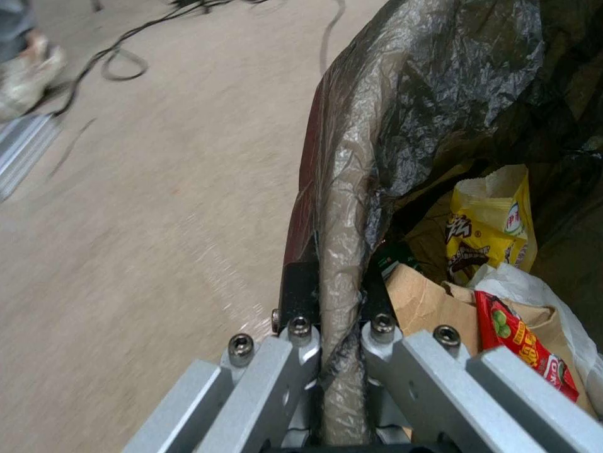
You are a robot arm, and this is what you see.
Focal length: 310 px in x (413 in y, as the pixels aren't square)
point <239, 410>-point <358, 122> closer to camera: Point <239, 410>
depth reading for point <387, 341>: 9.8 cm
point <358, 122>–point <239, 410> distance: 8.2 cm
